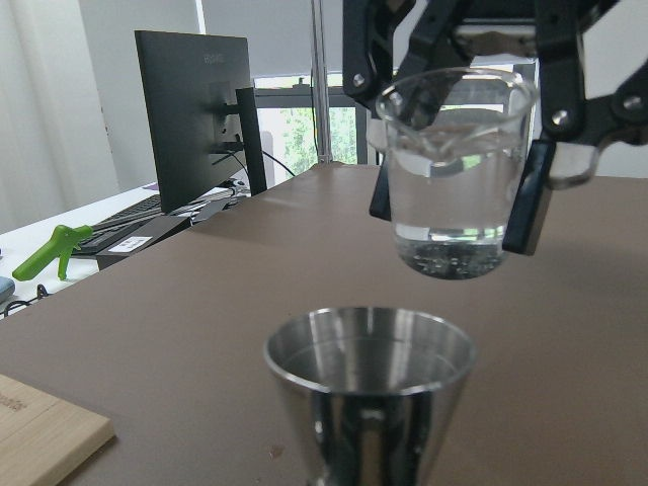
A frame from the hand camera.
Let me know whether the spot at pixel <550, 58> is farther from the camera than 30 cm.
no
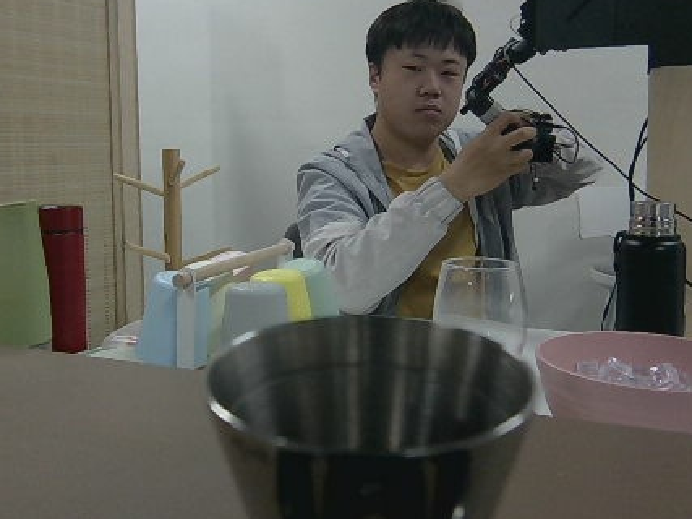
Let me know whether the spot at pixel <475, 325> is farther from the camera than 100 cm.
no
